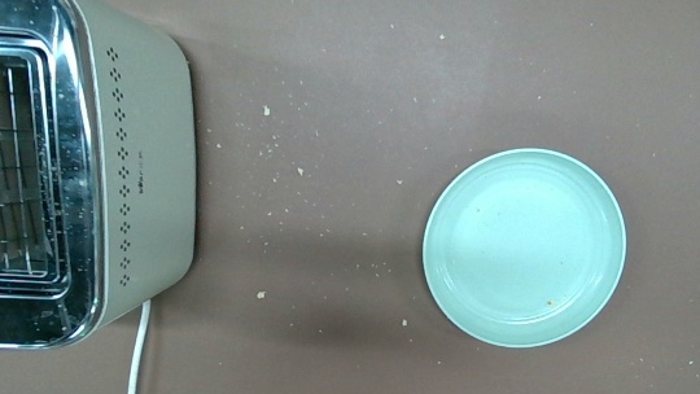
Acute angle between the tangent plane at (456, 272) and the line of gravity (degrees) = 81
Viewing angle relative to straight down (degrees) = 8
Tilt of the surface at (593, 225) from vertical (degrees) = 74
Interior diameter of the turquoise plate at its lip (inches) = 7
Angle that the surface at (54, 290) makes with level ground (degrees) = 3
